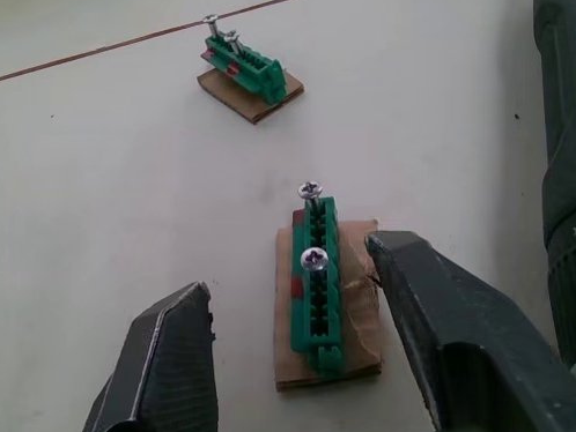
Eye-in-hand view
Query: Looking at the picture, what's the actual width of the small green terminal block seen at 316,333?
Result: Approx. 11 mm.
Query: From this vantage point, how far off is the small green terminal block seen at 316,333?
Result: Approx. 98 mm.
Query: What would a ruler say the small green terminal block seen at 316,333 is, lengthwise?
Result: Approx. 49 mm.
